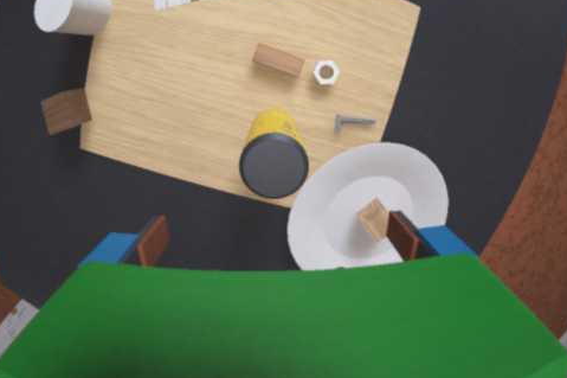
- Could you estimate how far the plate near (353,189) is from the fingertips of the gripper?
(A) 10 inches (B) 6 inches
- A
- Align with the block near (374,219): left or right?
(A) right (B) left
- A
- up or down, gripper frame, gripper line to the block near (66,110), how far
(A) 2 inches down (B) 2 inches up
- B
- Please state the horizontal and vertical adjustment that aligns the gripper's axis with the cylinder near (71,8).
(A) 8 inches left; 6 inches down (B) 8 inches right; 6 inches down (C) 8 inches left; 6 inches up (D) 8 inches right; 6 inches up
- C
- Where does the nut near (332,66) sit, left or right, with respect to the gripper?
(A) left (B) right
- B
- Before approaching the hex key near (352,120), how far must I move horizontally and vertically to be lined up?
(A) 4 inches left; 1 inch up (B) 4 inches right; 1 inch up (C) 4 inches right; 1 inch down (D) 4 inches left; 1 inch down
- B
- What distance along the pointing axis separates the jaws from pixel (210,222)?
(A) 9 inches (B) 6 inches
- A
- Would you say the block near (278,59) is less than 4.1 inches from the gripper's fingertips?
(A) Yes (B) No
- B
